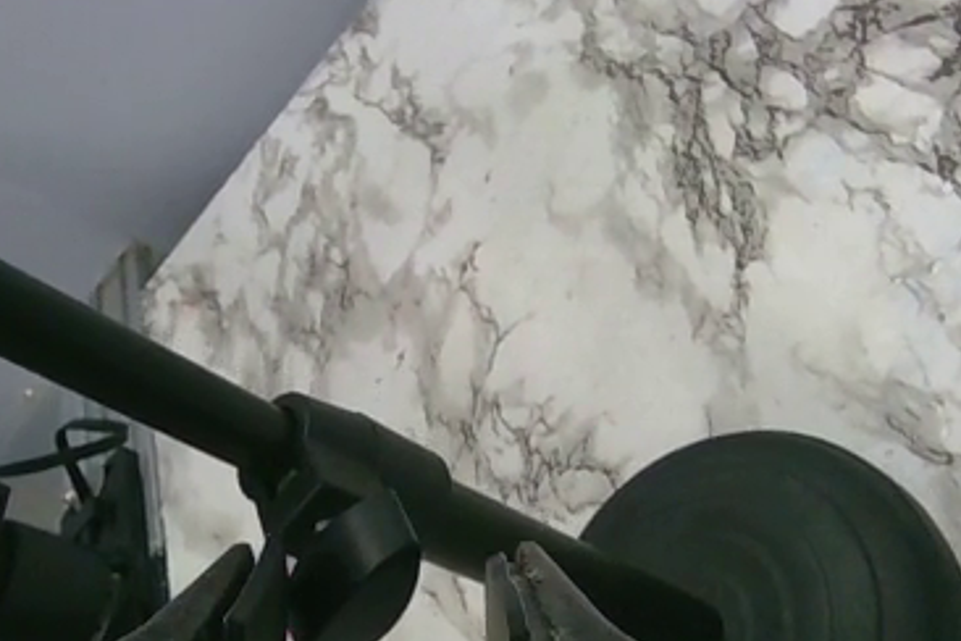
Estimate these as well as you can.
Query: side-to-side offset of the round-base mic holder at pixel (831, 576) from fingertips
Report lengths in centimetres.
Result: right: 9.5 centimetres
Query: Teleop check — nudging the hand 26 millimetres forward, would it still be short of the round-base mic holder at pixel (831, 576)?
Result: yes
